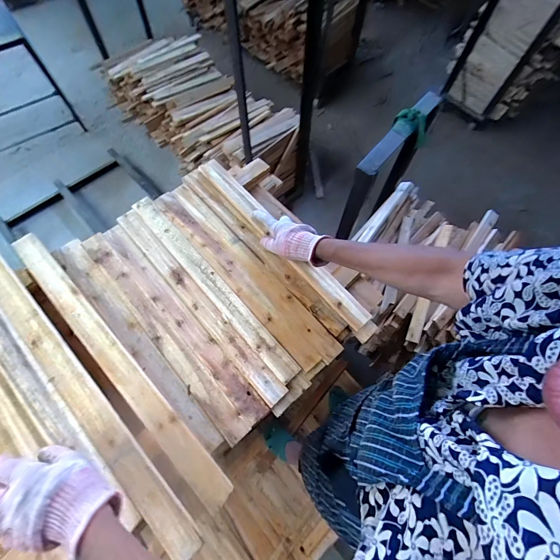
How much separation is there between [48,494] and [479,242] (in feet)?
5.122

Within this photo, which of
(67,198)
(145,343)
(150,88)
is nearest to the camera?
(145,343)

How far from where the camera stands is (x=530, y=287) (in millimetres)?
283

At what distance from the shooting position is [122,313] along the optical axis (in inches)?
22.19

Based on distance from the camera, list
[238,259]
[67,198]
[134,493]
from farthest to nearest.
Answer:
[67,198]
[238,259]
[134,493]

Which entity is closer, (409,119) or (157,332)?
(157,332)

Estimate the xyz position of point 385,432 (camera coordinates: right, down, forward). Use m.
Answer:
(0.118, 0.170, 0.339)

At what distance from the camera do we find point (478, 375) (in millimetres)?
282

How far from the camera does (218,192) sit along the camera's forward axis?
0.672 meters

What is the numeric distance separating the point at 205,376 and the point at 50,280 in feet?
1.104

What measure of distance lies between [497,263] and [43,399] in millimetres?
650

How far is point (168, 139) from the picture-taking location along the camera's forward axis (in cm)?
207.3

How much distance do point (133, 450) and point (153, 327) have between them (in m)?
0.198

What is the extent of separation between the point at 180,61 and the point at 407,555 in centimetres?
253.8

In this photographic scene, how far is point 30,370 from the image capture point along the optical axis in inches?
18.72

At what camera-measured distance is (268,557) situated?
114.7 centimetres

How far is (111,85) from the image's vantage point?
2.179 metres

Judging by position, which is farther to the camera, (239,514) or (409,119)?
(239,514)

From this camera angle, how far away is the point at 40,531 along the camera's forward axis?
0.335 metres

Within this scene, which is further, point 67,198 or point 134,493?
point 67,198

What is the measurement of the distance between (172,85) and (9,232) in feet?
5.134

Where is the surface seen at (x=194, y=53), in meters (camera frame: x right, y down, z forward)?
(-0.568, -1.506, 1.998)

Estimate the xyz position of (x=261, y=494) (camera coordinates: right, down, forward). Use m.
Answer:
(-0.076, 0.866, 1.221)
